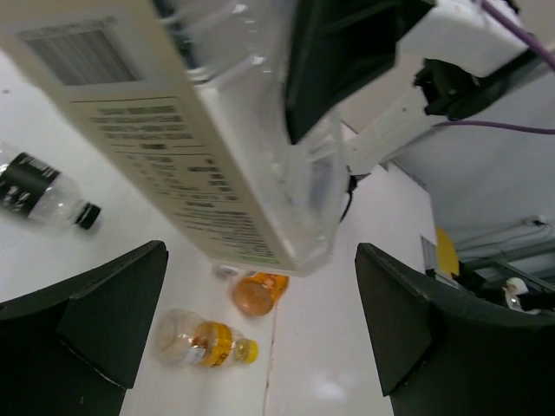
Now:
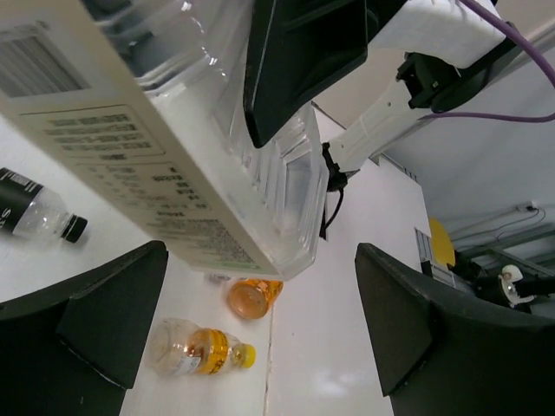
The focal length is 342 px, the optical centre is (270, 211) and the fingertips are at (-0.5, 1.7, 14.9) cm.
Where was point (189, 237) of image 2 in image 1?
[213, 228]
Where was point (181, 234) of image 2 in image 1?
[206, 225]
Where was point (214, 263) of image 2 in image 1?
[233, 256]
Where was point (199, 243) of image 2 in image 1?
[222, 235]
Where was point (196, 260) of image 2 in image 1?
[215, 252]
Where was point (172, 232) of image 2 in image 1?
[197, 223]
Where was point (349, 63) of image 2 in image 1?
[376, 69]
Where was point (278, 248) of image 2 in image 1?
[299, 244]
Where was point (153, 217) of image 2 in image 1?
[181, 206]
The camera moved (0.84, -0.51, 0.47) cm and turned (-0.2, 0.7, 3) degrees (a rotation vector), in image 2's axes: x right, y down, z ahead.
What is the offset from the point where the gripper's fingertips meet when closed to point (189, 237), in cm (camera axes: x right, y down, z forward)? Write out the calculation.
Same point in image 1: (213, 228)
Lens distortion: small
Without the rotation = (213, 228) rotated by (0.2, -0.7, -3) degrees = (210, 230)
Disparity in x = 210 - 189 = 21 px
Pixels from centre = 210 - 270 = -60 px
Depth = (focal length × move right - pixels from centre × move ahead) / disparity = (342 × 0.84 - (-60) × 0.47) / 21 = (287.28 - (-28.2)) / 21 = 315.48 / 21 = 15.0 cm
Right of the camera = (x - centre x) × depth / focal length = (189 - 270) × 15.0 / 342 = -3.6 cm
Down from the camera = (y - centre y) × depth / focal length = (237 - 211) × 15.0 / 342 = 1.1 cm
From the fingertips = (right, down, depth) - fingertips = (-3.6, 1.1, 15.0) - (-0.5, 1.7, 14.9) = (-3.1, -0.6, 0.1) cm
Between the fingers? maybe
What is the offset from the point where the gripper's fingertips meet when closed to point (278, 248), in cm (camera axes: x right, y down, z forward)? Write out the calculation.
Same point in image 1: (299, 244)
Lens distortion: small
Without the rotation = (299, 244) rotated by (0.2, -0.7, -3) degrees = (296, 241)
Disparity in x = 296 - 278 = 18 px
Pixels from centre = 296 - 270 = 26 px
Depth = (focal length × move right - pixels from centre × move ahead) / disparity = (342 × 0.84 - 26 × 0.47) / 18 = (287.28 - 12.22) / 18 = 275.06 / 18 = 15.3 cm
Right of the camera = (x - centre x) × depth / focal length = (278 - 270) × 15.3 / 342 = 0.4 cm
Down from the camera = (y - centre y) × depth / focal length = (248 - 211) × 15.3 / 342 = 1.7 cm
From the fingertips = (right, down, depth) - fingertips = (0.4, 1.7, 15.3) - (-0.5, 1.7, 14.9) = (0.9, 0.0, 0.4) cm
Between the fingers? yes
